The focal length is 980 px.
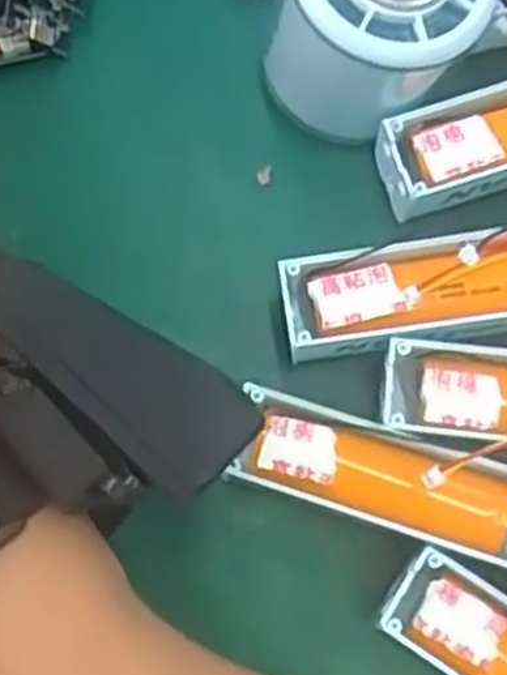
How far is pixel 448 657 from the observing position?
257mm

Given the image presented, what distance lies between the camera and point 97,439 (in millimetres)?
212

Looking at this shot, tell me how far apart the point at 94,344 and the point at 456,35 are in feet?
0.426

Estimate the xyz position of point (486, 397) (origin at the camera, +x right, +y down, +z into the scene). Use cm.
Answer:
(6.3, 1.6, 26.9)

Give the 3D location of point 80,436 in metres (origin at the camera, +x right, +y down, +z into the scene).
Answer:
(-0.038, 0.022, 0.212)

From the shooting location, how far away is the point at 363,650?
0.292m

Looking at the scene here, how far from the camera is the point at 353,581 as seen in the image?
29.6 cm

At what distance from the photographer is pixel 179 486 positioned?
21.5 cm

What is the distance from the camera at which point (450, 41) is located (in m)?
0.261

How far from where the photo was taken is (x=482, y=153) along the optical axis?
28.6 cm

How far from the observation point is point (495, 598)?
260 mm

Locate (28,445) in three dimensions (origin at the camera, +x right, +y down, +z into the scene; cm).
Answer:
(-5.0, 2.4, 21.6)

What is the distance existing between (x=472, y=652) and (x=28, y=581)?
0.118m

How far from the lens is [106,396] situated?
0.212 m
